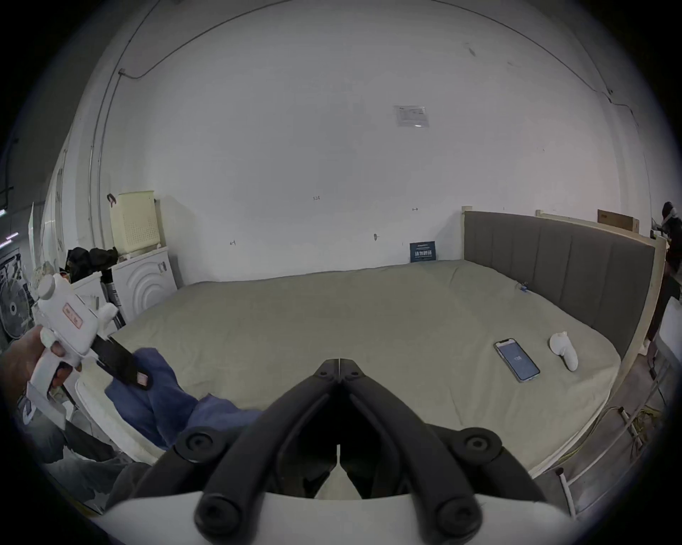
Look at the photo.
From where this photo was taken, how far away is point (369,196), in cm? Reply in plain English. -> Looking through the camera, point (369,196) is about 117.4 cm away.
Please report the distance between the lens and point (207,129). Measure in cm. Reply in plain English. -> The camera sees point (207,129) at a depth of 102.0 cm.
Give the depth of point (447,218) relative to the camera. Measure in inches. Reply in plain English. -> Point (447,218) has a depth from the camera of 46.8 in.
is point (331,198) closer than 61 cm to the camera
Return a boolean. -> false
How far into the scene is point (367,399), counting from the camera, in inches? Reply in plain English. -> Point (367,399) sits 2.8 in from the camera.
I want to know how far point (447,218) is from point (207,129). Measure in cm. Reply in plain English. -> The actual distance between point (447,218) and point (207,129) is close to 183.3 cm.
